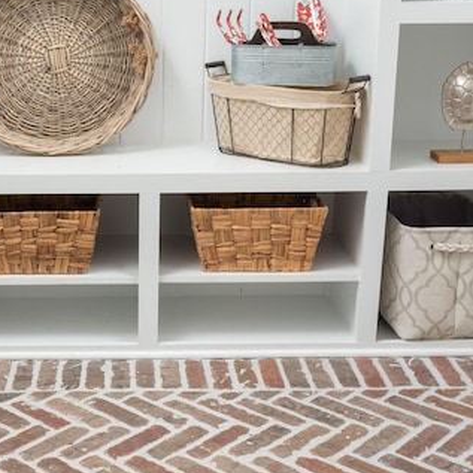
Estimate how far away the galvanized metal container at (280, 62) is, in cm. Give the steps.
Edge pixels: (230, 54), (338, 54)
Physical span ≈ 32.1 cm
Apparent span = 338 - 230 = 108 px
Focal length ≈ 930 px
Depth = focal length * physical span / apparent span = 930 * 32.1 / 108 = 276.4 cm
